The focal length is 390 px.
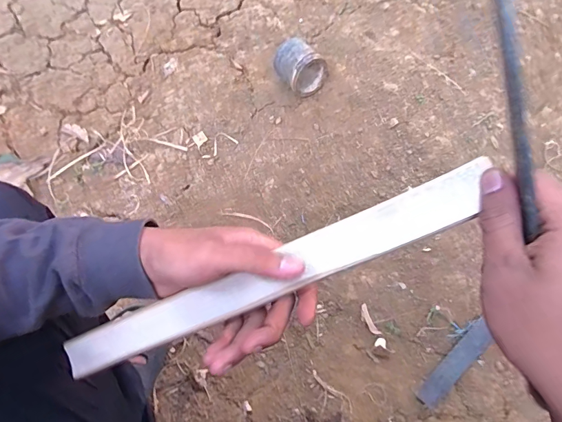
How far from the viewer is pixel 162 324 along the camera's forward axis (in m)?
0.308

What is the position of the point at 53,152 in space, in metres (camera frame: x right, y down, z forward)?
(-0.512, -0.132, 0.883)

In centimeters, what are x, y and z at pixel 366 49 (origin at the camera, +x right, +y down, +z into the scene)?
(20.3, -38.3, 93.6)

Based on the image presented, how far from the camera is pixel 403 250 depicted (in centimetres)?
74.8

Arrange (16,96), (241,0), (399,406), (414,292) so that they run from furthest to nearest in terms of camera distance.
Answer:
(241,0) > (16,96) > (414,292) > (399,406)

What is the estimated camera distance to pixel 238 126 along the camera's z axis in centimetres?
87.0

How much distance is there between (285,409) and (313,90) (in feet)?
2.142

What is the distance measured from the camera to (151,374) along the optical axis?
64.5 centimetres

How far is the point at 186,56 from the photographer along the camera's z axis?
971mm

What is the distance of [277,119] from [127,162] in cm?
34.4

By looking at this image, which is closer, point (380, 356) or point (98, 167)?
point (380, 356)

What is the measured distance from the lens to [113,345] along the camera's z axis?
32.1cm

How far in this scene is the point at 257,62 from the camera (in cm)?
93.5

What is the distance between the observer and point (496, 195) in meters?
0.225

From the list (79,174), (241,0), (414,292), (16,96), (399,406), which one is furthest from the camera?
(241,0)

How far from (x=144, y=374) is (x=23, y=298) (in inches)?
16.05

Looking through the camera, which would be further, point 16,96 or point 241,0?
point 241,0

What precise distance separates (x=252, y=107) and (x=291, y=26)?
256mm

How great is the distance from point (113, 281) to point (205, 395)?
448 millimetres

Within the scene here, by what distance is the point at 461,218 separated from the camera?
0.797ft

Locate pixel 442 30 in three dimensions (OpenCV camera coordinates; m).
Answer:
(0.391, -0.436, 0.950)

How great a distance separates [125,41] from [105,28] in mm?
77

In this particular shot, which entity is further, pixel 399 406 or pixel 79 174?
pixel 79 174
